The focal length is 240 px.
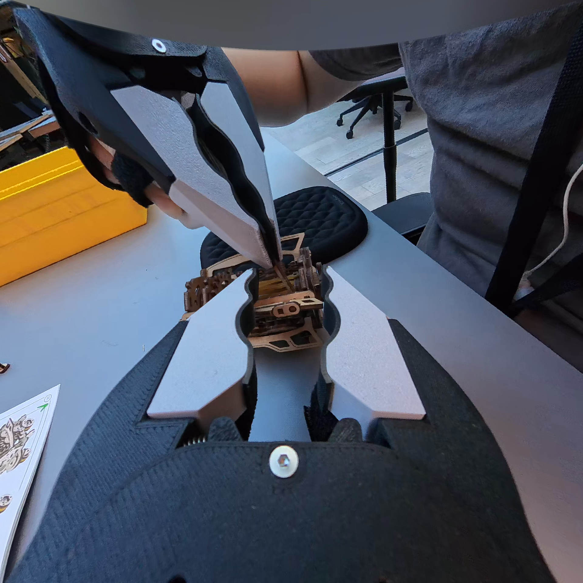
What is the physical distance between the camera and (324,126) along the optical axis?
256.7 centimetres

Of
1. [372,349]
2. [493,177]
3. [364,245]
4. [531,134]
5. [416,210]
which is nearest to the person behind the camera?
[372,349]

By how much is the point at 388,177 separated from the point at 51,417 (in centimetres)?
83.6

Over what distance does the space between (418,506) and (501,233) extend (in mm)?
208

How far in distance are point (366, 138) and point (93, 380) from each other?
97.77 inches

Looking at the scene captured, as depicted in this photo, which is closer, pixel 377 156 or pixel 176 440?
pixel 176 440

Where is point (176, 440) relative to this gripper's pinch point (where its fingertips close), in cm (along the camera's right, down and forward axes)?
(-2.6, 4.9, -9.5)

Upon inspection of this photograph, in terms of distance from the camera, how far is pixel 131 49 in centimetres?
10.6

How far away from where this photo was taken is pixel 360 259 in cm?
23.6

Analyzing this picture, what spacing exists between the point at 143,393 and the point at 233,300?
47mm

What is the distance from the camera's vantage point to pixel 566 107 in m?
0.12

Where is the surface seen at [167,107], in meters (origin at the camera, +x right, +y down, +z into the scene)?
(-0.058, -0.086, 0.115)

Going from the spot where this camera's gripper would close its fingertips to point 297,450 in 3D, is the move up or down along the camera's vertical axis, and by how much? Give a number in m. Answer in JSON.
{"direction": "down", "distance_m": 0.048}

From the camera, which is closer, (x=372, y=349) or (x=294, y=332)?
(x=372, y=349)

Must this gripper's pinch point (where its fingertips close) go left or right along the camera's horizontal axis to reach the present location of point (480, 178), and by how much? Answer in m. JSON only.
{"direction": "right", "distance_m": 0.141}

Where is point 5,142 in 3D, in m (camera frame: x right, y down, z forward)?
(-2.819, -1.468, 2.407)

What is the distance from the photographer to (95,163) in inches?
6.07

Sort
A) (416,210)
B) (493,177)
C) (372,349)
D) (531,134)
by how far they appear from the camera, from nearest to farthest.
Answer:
(372,349), (531,134), (493,177), (416,210)

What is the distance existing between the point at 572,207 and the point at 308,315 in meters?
0.16

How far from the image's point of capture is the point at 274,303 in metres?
0.14

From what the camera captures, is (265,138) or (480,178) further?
(265,138)

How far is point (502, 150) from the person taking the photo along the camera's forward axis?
15.6 centimetres

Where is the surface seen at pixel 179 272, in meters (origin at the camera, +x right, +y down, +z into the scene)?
(-0.134, -0.022, 0.292)

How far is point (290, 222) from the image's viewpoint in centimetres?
27.3

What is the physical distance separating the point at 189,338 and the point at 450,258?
0.25m

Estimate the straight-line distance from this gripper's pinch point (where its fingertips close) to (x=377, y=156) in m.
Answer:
2.09

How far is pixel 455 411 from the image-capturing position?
0.206 feet
